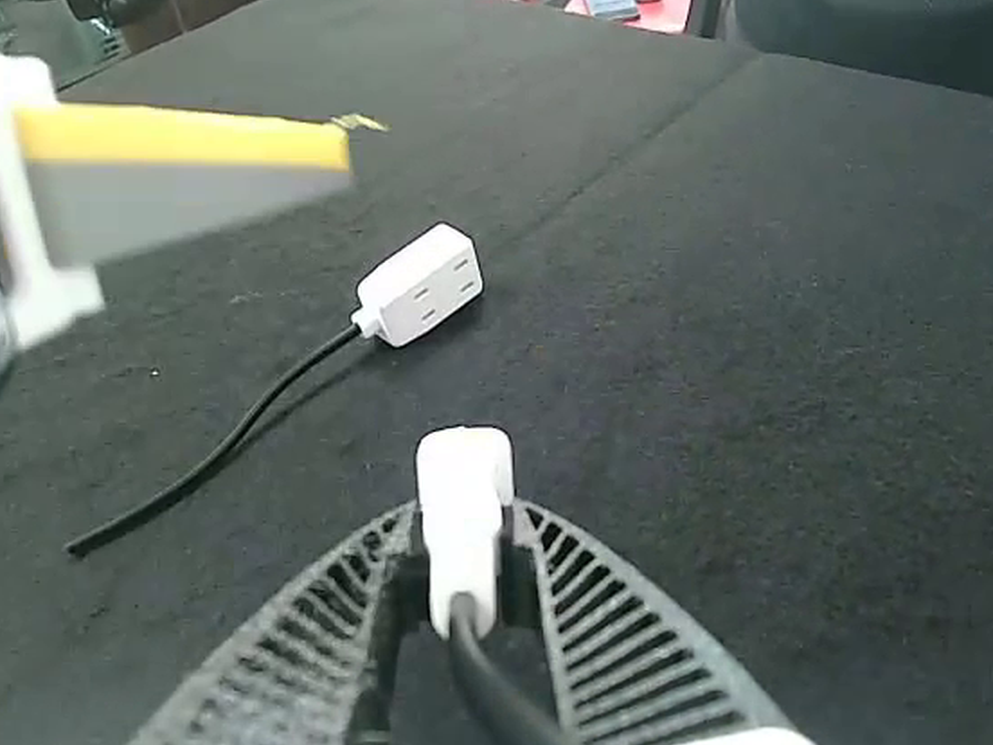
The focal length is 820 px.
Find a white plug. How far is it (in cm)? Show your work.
Position in the image: (432, 278)
Opposite edges: (360, 329), (474, 247)
Size in pixels = sqrt((474 - 360)**2 + (329 - 247)**2) = 140 px
Actual size ~ 5.8 cm
Depth = focal length * actual size / size in pixels = 820 * 5.8 / 140 = 34.0 cm
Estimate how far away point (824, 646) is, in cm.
22.6
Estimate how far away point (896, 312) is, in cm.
31.2
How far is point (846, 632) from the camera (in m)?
0.228
